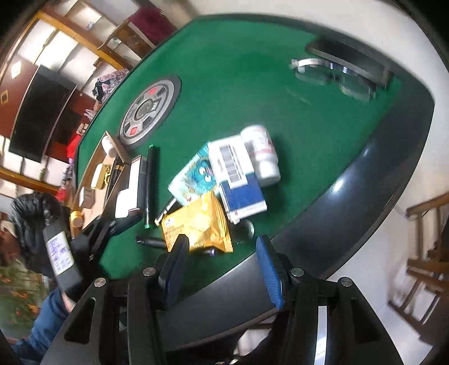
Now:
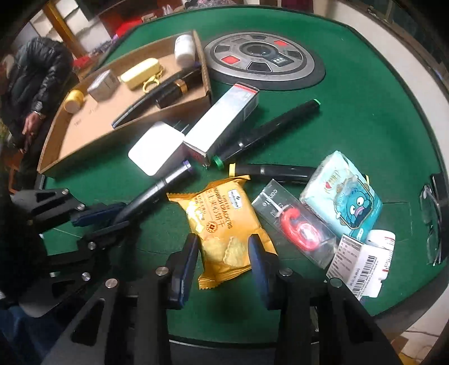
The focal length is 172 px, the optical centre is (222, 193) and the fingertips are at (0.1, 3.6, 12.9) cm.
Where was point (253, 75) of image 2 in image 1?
[146, 130]
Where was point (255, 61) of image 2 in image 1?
[144, 120]
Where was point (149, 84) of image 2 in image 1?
[107, 178]
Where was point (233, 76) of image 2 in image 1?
[138, 140]
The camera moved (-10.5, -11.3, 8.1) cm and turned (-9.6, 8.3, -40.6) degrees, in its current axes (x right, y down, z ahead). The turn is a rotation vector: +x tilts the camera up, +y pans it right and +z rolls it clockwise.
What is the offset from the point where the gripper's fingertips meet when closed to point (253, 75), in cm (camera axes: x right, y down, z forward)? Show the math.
Match in image 1: (146, 130)
Lens distortion: too large to triangulate
Estimated depth: about 20.4 cm
Right of the camera: about 4.4 cm
Down from the camera: about -17.1 cm
Offset = (right, down, depth) - fingertips = (4.4, -17.1, 20.4) - (0.1, 3.6, 12.9) = (4.3, -20.7, 7.5) cm
Between the fingers? no
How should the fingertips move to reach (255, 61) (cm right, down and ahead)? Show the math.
Match in image 1: (144, 120)
Lens distortion: too large to triangulate
Estimated depth: about 21.3 cm
Right of the camera: about 5.2 cm
Down from the camera: about -21.2 cm
Offset = (right, down, depth) - fingertips = (5.2, -21.2, 21.3) - (0.1, 3.6, 12.9) = (5.1, -24.8, 8.4) cm
Between the fingers? no
